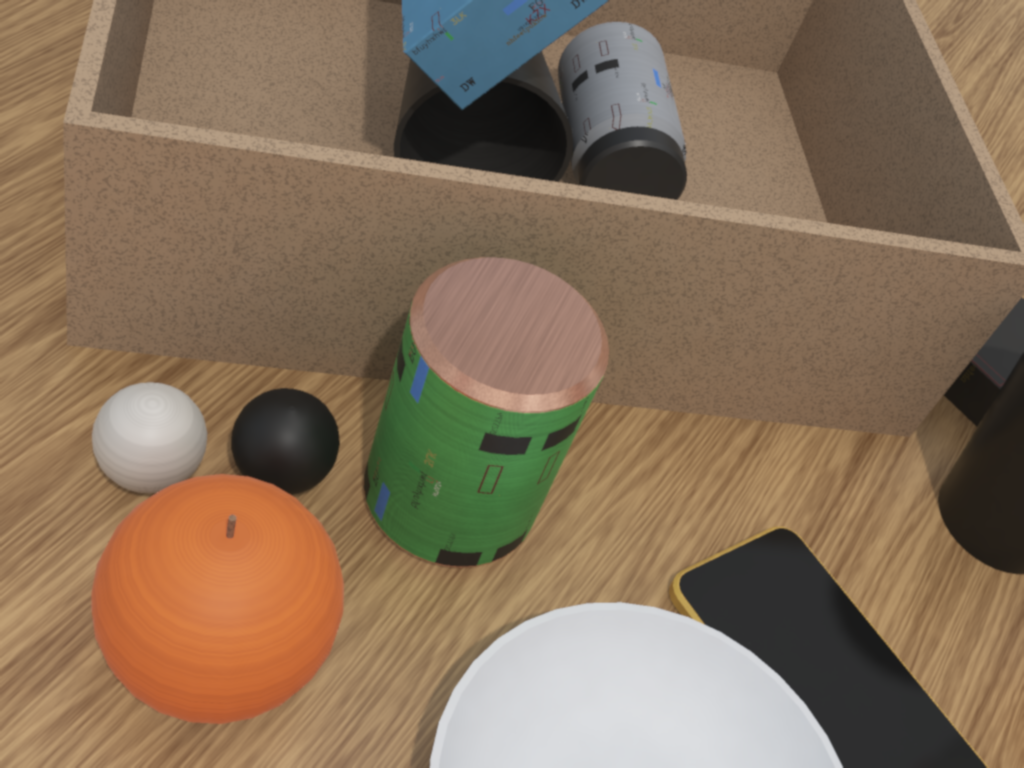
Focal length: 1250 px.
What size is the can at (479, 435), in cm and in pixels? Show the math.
True size ≈ 12.5 cm
Edge pixels: (443, 565), (529, 264)
Apparent size = √((529 - 443)² + (565 - 264)²) = 313 px
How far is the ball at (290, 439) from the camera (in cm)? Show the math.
True size ≈ 4.1 cm
Edge pixels: (237, 418), (336, 458)
Apparent size = √((336 - 237)² + (458 - 418)²) = 107 px
Depth = focal length × true size / apparent size = 1250 × 4.1 / 107 = 47.9 cm
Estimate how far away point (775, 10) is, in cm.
77.0
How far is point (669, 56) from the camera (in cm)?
78.7
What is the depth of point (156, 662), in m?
0.392
